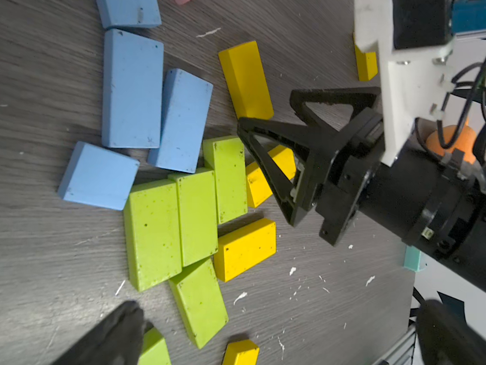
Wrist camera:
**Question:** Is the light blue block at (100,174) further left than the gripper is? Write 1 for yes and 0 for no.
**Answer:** 1

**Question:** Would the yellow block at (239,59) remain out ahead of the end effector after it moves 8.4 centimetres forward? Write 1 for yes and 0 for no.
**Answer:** 1

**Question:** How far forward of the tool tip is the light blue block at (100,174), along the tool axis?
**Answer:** 7.3 centimetres

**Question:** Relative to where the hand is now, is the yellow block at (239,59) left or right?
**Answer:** Left

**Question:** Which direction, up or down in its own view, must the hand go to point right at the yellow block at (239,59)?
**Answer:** Up

